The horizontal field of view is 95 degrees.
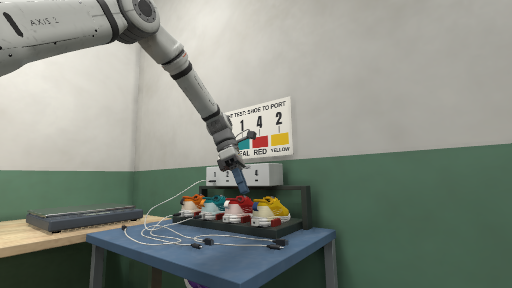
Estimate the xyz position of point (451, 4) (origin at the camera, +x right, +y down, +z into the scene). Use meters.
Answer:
(0.565, -0.403, 0.683)

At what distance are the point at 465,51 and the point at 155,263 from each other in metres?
0.988

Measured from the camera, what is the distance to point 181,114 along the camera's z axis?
4.667 ft

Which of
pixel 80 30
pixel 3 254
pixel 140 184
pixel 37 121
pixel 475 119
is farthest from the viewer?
pixel 140 184

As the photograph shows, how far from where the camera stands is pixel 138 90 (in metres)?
1.783

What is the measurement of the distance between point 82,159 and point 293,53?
1.395 m

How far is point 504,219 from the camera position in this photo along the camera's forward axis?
0.575 m

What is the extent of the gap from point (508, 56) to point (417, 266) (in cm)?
60.2

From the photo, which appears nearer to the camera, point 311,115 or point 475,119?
point 475,119

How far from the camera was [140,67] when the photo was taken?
5.910ft

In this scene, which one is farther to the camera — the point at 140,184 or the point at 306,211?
the point at 140,184

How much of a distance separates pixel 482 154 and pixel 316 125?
18.34 inches

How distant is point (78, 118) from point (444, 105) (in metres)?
1.814

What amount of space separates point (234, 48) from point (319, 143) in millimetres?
678

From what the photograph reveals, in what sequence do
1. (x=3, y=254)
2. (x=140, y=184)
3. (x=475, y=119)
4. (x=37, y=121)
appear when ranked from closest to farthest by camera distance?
(x=475, y=119) → (x=3, y=254) → (x=37, y=121) → (x=140, y=184)

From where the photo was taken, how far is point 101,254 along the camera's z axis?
0.840 meters

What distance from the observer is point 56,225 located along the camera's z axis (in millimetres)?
846

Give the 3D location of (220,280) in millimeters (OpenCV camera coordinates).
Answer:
(-66, 254, 439)

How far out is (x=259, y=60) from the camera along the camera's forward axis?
1.097 metres

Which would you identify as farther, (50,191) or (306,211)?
(50,191)

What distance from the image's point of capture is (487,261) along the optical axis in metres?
0.585

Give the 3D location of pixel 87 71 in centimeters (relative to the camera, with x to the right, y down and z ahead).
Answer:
(-109.0, -46.9, 152.8)

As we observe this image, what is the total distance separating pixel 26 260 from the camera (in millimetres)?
1214
